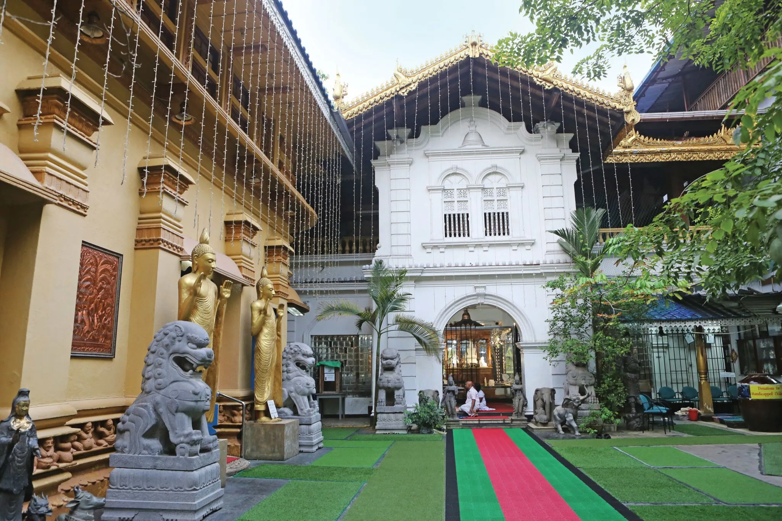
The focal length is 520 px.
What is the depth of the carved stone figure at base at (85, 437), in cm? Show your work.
Edges: (87, 422), (87, 450)
Physical span ≈ 24.7 cm
Span in pixels = 450 - 422 = 28 px
Depth = focal length × physical span / span in pixels = 520 × 24.7 / 28 = 458.7 cm
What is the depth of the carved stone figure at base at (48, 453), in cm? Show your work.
Edges: (47, 437), (47, 469)
Physical span ≈ 24.0 cm
Span in pixels = 469 - 437 = 32 px
Depth = focal length × physical span / span in pixels = 520 × 24.0 / 32 = 390.0 cm
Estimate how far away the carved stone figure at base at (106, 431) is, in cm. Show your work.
Edges: (106, 419), (106, 446)
Physical span ≈ 24.8 cm
Span in pixels = 446 - 419 = 27 px
Depth = focal length × physical span / span in pixels = 520 × 24.8 / 27 = 477.6 cm
